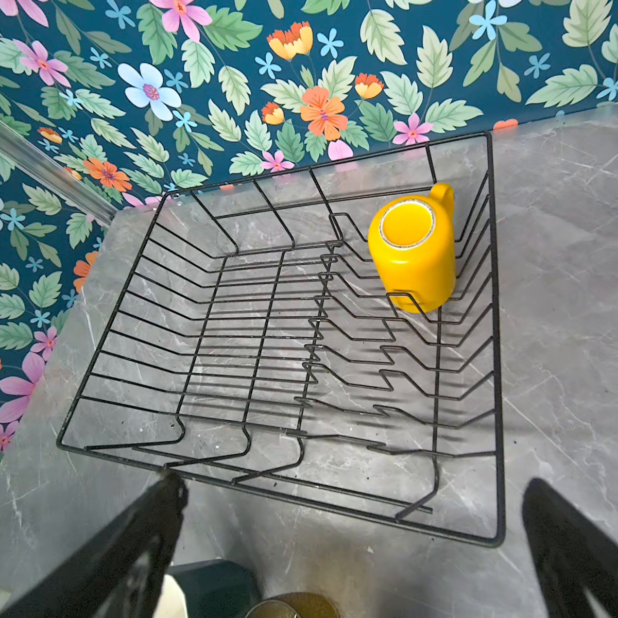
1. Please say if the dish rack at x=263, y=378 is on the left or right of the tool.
left
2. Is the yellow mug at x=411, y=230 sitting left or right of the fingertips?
right
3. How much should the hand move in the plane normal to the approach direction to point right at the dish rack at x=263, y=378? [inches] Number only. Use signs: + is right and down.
(-4.0, 7.8)
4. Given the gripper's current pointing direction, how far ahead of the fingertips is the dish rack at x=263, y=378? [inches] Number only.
11.5
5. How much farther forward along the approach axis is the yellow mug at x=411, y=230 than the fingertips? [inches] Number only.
9.5
